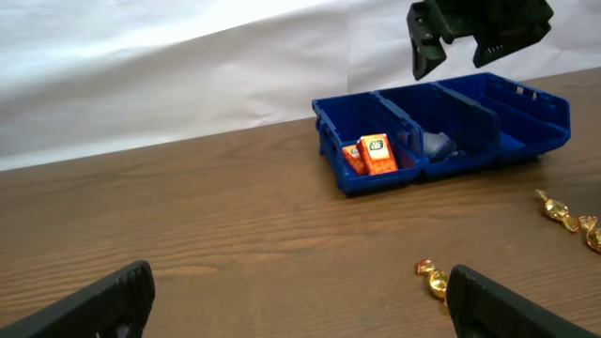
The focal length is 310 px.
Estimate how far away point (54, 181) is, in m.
0.524
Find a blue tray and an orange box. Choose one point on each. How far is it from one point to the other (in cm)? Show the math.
Blue tray: pixel (460, 111), depth ≈ 42.2 cm
Orange box: pixel (374, 148), depth ≈ 39.5 cm
Gap across the image ≈ 13.9 cm
Depth gap = 42.2 - 39.5 = 2.7 cm
Distance = √(gap across the image² + depth gap²) = √(13.9² + 2.7²) = 14.2 cm
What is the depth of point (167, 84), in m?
0.552
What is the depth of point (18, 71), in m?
0.508
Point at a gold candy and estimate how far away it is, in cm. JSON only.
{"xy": [424, 266], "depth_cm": 28.6}
